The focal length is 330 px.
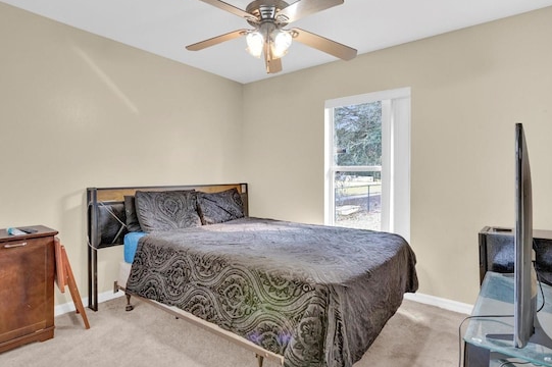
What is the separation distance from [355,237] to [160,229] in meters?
1.74

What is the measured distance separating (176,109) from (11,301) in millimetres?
2327

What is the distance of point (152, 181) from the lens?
3456mm

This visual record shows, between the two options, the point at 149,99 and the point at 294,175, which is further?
the point at 294,175

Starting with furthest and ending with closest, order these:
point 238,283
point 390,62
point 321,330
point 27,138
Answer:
1. point 390,62
2. point 27,138
3. point 238,283
4. point 321,330

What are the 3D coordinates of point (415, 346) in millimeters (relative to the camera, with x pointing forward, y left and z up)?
(2319, -976, -1137)

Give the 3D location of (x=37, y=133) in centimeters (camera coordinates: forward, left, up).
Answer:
(261, 195, 41)

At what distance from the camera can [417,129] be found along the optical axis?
315cm

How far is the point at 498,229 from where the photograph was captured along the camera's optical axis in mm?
2602

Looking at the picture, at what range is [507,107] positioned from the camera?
106 inches

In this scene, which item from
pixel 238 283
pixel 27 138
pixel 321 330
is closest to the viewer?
pixel 321 330

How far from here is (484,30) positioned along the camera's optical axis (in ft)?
9.07

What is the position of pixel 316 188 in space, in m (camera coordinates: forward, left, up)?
(3.87, -0.48, -0.05)

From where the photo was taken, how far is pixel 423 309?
296 centimetres

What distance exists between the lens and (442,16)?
8.71ft

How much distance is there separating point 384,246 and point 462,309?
117cm

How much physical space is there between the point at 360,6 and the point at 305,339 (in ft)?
7.70

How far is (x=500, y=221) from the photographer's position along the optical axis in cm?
275

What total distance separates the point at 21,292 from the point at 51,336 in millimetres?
410

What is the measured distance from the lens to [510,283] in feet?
6.17

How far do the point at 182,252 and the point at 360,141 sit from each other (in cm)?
228

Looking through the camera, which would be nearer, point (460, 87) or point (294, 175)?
point (460, 87)
